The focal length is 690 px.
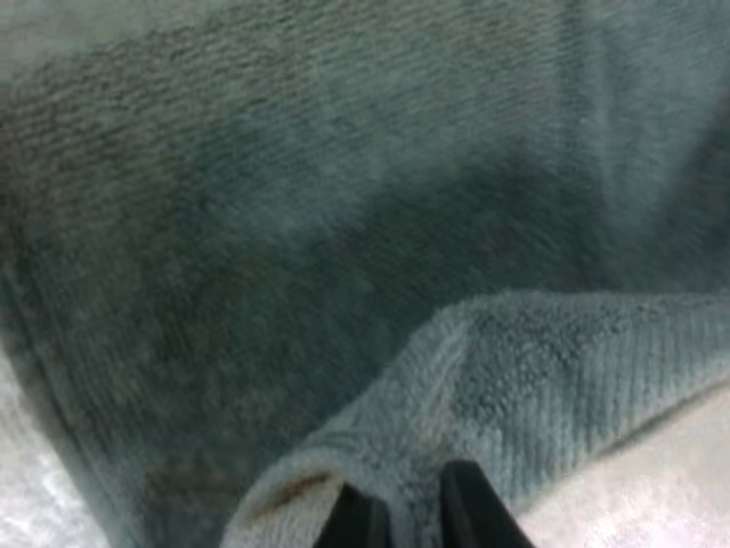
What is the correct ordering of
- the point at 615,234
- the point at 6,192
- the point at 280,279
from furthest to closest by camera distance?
the point at 615,234 → the point at 280,279 → the point at 6,192

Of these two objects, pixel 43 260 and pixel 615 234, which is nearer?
pixel 43 260

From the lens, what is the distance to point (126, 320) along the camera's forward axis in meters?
0.101

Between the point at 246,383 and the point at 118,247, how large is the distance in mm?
30

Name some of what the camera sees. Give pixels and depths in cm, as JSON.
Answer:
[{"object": "towel", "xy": [343, 228], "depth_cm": 11.6}]

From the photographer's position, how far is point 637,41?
14.1 cm

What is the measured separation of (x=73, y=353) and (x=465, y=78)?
77 millimetres

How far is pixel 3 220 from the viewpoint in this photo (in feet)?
0.297

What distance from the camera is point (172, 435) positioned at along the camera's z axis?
10.8 cm

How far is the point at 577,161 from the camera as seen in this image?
5.44 inches

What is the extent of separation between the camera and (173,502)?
0.360ft

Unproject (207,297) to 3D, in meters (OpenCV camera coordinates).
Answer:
(-0.026, 0.002, 0.107)

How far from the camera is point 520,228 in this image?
0.137 metres

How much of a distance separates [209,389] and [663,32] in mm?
115

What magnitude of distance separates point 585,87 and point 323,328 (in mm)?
69

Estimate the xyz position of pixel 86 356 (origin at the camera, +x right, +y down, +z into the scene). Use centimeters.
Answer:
(-4.2, 1.0, 10.0)

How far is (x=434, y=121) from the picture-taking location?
12.0 centimetres

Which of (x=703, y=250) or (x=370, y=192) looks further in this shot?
(x=703, y=250)
